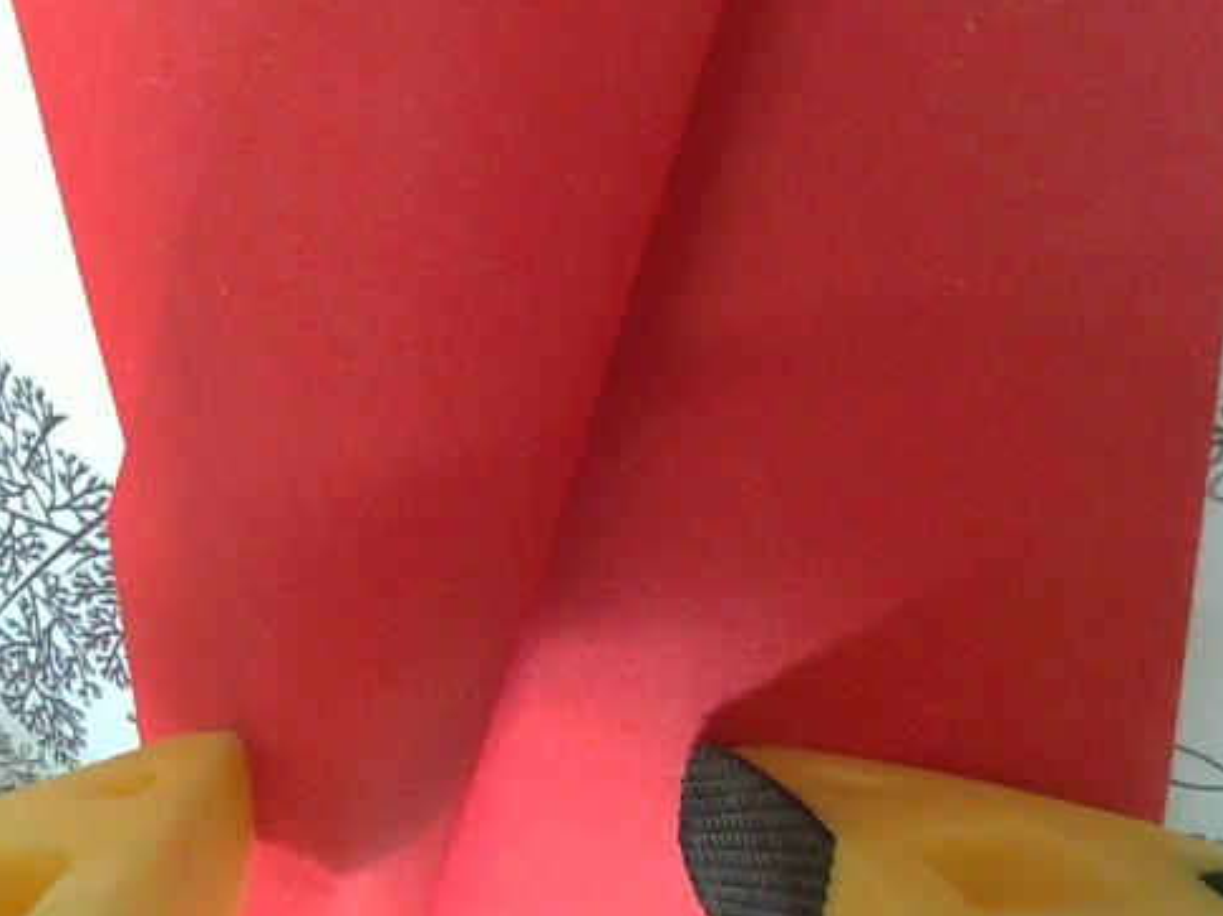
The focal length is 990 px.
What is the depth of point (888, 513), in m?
0.073
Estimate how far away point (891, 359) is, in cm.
7.0
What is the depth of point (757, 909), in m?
0.082
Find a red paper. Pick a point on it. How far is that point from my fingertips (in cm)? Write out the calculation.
Where the fingertips would meet: at (499, 770), depth ≈ 9.3 cm
Red paper: at (878, 495), depth ≈ 7.3 cm
Ahead = object depth − fingertip depth = 7.3 − 9.3 = -2.0 cm
Right of the fingertips ≈ 2.8 cm
Down from the fingertips ≈ -2.8 cm
Total distance = √(ahead² + right² + down²) = √((-2.0)² + 2.8² + (-2.8)²) = 4.4 cm
